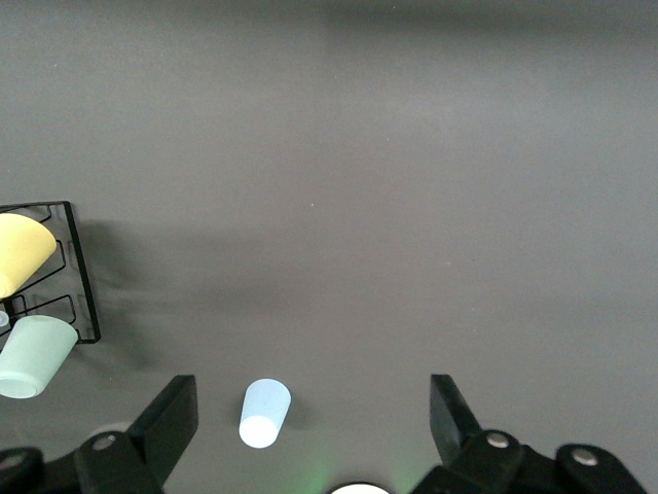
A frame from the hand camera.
Between point (336, 60) and point (550, 306), the more distant from the lens is point (550, 306).
Seen from the camera, of point (23, 234) and the holder at (73, 270) the further one is the holder at (73, 270).
From the lens, point (568, 262) is about 0.597 m away.
Judging by eye, point (139, 293) is 0.621 m from the camera.
distance from point (23, 234) to the holder at (73, 270) is roughly 0.133 m
Between point (244, 63) and point (112, 389), the one that comes first in depth is point (244, 63).
